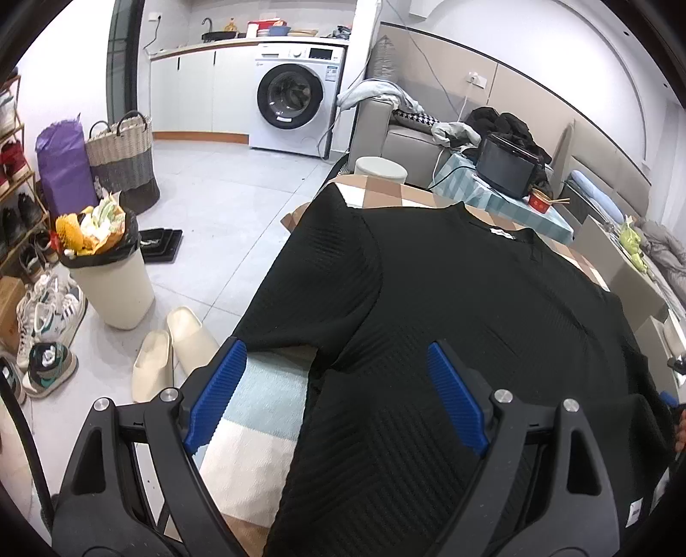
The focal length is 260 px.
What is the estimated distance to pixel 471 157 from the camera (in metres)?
1.563

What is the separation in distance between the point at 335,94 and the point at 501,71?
1788 millimetres

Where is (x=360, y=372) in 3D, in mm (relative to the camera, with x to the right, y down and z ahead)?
(22, 90, 215)

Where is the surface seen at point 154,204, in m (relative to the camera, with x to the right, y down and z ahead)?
(-1.105, -0.394, 1.300)

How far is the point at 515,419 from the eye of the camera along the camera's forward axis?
54mm

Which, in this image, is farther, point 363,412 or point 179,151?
point 179,151

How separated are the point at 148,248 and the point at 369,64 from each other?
1.919 meters

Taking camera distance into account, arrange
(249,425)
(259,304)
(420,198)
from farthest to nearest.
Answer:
(420,198) > (259,304) > (249,425)

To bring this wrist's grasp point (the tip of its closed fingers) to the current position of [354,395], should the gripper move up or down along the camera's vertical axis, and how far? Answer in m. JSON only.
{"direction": "down", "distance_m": 0.067}

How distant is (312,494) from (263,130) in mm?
2277

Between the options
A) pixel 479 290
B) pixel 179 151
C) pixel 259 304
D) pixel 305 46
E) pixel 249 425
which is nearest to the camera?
pixel 249 425

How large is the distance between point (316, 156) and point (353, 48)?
0.952m

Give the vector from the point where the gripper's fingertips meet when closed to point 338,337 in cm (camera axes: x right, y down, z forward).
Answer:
(0.3, 2.8, 10.3)

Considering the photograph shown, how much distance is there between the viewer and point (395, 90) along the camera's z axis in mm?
1652

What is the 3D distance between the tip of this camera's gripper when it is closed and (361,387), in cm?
9.8

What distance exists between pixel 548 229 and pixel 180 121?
3.199 metres

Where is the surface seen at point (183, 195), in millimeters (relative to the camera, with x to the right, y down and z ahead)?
(-965, -472, 1437)

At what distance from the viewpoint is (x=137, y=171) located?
0.994m

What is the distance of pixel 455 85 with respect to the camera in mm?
1859

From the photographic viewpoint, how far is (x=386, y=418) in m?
0.178

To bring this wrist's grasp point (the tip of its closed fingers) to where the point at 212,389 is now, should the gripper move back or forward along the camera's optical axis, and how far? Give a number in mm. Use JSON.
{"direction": "back", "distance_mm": 56}

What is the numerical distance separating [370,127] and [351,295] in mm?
1600

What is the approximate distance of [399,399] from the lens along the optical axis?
0.196 m

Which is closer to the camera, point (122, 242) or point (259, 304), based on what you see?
point (259, 304)

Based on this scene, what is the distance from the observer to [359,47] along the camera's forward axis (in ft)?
4.529

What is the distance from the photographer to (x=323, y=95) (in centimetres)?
161.3

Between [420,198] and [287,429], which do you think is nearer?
[287,429]
